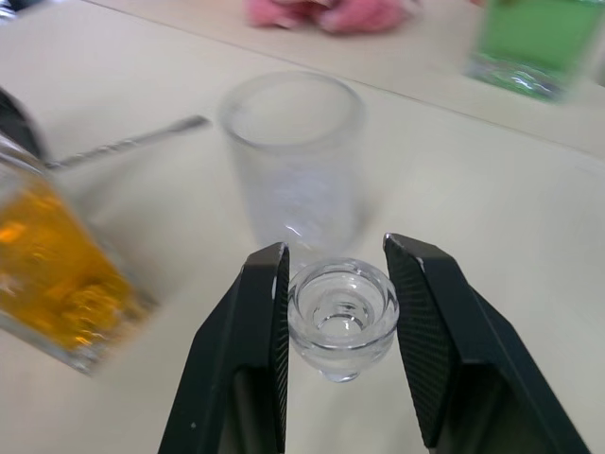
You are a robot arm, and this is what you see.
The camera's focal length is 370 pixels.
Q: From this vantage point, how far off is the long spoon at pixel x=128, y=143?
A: Roughly 33.0 centimeters.
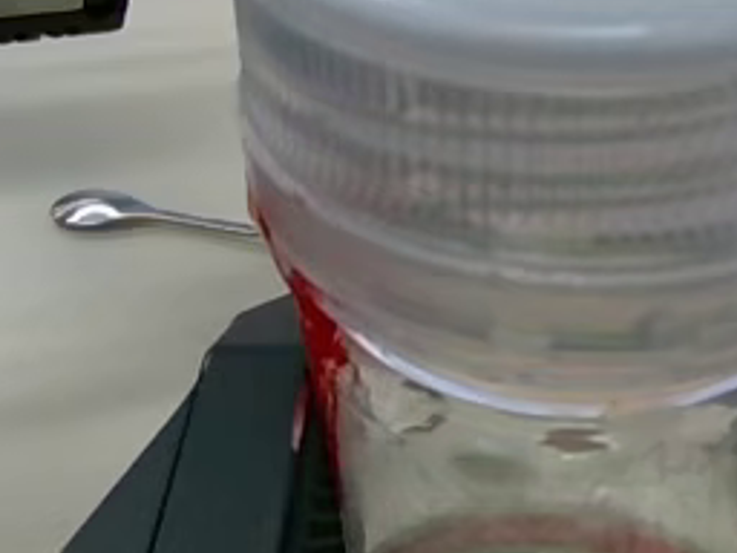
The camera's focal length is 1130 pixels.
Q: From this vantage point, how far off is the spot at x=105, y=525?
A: Roughly 6.5 centimeters.
